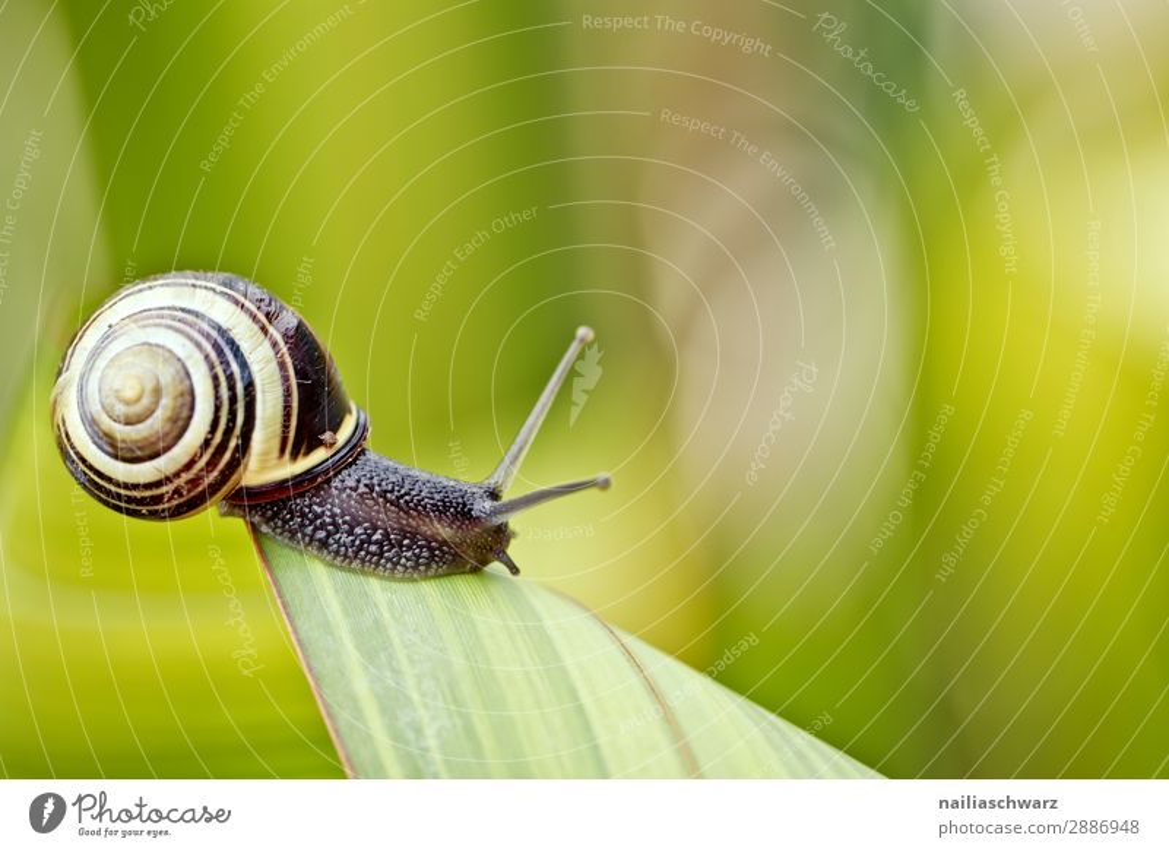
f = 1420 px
> The green leaf at pixel 512,685 is how far from the camera? Answer in centimetres.
9.6
> If you measured straight from the spot at 314,509 to the green leaf at pixel 512,685 with a ruler, what would you get? Answer in centimetres.
1.9
> How far is it from the spot at 354,573 over to the spot at 715,108? Answer in centimetres.
4.3
